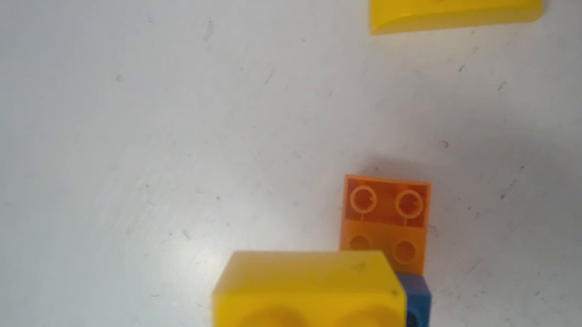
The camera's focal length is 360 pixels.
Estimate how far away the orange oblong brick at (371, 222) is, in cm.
12.6
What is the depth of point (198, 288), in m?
0.165
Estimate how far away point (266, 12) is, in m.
0.154
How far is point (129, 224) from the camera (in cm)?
17.1
